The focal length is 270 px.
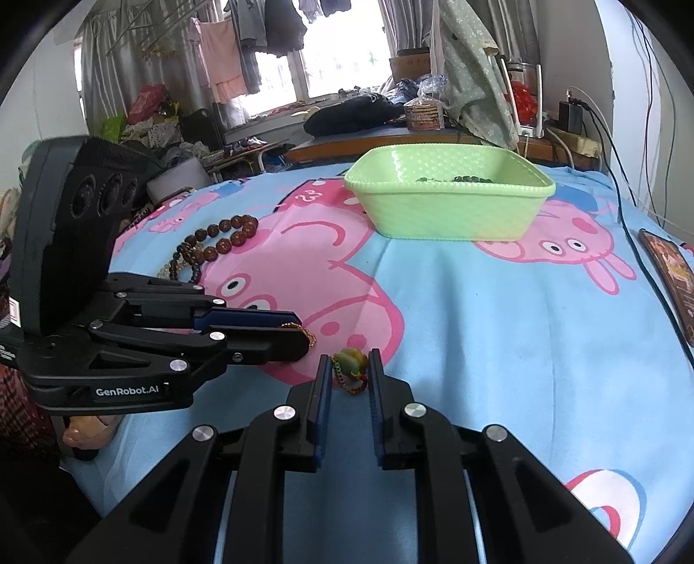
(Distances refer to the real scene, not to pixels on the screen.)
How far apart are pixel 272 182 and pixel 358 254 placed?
34.1 cm

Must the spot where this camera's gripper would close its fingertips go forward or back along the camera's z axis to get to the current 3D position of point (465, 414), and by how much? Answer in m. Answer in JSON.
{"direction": "back", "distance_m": 0.029}

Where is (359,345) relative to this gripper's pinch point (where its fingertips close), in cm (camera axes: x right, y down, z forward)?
(0.4, -1.0, 1.1)

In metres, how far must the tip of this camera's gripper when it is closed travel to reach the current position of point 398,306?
0.049

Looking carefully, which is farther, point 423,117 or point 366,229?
point 423,117

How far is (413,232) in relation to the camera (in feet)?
0.659

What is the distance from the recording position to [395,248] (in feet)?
0.659

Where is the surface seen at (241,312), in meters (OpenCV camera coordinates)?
(-0.058, 0.009, 0.136)

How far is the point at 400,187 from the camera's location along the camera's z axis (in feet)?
0.541

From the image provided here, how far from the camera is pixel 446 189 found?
6.14 inches

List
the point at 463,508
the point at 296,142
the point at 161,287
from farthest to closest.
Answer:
1. the point at 296,142
2. the point at 161,287
3. the point at 463,508

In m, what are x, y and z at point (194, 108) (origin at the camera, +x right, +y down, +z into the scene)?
(-1.380, -1.664, 1.623)

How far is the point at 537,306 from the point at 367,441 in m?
0.124

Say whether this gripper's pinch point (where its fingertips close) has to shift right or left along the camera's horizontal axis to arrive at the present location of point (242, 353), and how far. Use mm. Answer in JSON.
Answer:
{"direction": "left", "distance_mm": 50}

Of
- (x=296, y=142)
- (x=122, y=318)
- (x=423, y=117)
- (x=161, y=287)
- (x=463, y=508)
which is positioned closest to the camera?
(x=463, y=508)

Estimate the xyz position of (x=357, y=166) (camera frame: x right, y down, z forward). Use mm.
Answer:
(7, -120, 227)

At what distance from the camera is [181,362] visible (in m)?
0.083

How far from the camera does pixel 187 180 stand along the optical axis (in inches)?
57.15

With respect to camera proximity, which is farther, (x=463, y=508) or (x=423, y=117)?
(x=423, y=117)

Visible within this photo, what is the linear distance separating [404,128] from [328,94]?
4.990 feet

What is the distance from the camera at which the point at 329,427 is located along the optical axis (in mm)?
109

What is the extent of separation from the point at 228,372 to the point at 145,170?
72.47 inches

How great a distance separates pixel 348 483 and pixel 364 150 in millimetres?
534

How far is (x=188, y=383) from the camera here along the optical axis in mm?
82

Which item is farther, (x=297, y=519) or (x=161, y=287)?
(x=161, y=287)

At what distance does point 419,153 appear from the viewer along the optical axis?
28.2 cm

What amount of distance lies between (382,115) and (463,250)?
22.66 inches
